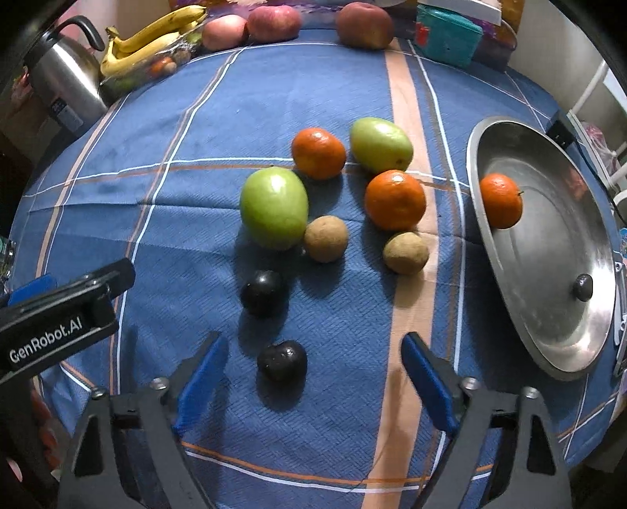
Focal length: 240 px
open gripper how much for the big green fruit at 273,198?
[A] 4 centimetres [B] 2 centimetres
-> [A] 4 centimetres
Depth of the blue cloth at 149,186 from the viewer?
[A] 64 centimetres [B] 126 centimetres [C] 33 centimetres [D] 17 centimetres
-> [D] 17 centimetres
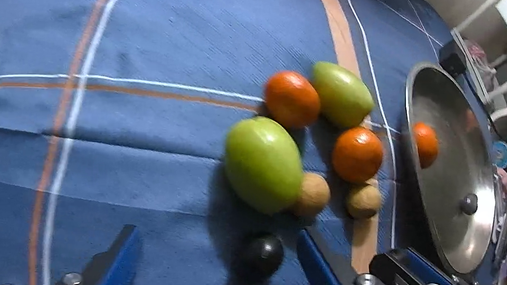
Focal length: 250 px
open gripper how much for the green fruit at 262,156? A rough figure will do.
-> 4 centimetres
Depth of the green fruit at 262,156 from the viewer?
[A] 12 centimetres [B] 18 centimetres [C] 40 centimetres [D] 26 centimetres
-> [A] 12 centimetres
